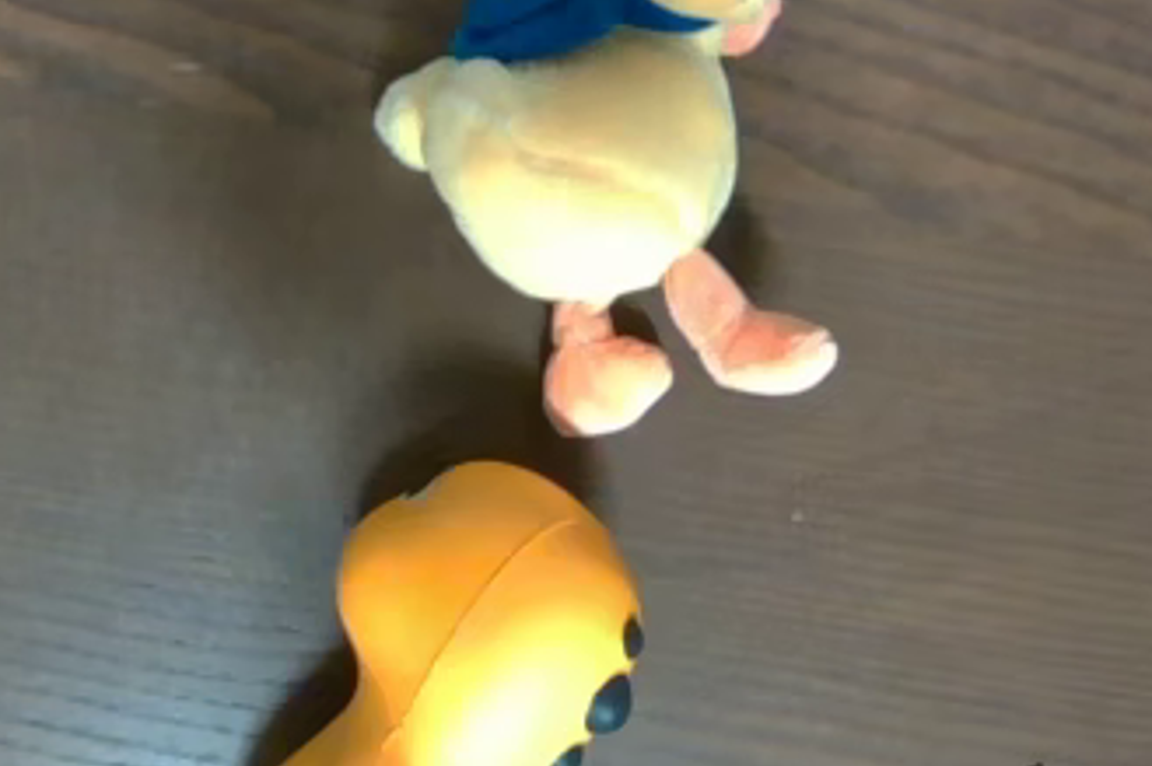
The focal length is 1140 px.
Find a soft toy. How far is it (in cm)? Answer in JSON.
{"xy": [568, 117], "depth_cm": 23.1}
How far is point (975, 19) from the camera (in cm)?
30.7
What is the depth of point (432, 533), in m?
0.238
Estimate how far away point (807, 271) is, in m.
0.301
